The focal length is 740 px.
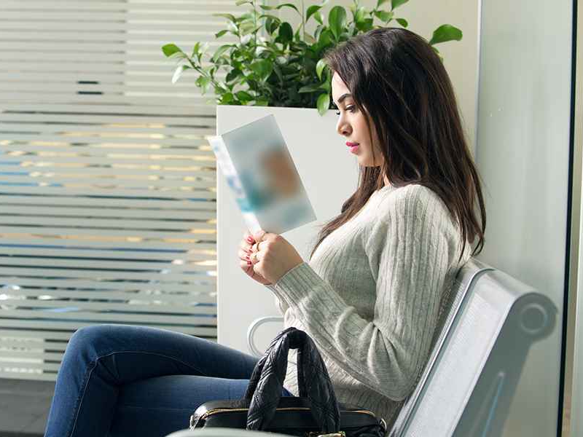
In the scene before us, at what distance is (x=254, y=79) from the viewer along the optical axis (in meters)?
2.36

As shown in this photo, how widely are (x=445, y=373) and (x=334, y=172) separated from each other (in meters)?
1.17

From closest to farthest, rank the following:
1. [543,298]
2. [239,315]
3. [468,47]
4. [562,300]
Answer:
[543,298], [562,300], [239,315], [468,47]

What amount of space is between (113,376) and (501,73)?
1.34 m

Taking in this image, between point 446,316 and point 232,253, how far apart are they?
101 centimetres

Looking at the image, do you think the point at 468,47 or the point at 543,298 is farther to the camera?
the point at 468,47

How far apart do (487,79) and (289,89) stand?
62 centimetres

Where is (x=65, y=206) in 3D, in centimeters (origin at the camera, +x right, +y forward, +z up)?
(-93, 301, 5)

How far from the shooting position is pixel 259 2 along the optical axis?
2856 mm

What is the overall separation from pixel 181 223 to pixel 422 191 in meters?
1.77

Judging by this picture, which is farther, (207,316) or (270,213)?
(207,316)

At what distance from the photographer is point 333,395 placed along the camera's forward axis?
3.74ft

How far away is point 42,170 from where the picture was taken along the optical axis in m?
3.02

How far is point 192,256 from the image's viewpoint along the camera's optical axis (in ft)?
9.77

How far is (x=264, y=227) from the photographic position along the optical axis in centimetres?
149

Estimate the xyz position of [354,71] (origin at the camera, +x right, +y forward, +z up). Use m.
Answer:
(0.13, 1.48, 0.30)

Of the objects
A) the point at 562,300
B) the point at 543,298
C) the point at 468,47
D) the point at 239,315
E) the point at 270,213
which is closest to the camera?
the point at 543,298

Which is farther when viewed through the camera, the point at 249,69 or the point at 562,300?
the point at 249,69

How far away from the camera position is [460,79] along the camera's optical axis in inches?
105

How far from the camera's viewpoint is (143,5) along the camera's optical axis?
297cm

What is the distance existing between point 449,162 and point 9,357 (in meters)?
2.30

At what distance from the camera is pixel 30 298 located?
304 centimetres

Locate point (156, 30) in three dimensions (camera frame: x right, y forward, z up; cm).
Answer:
(-55, 298, 76)
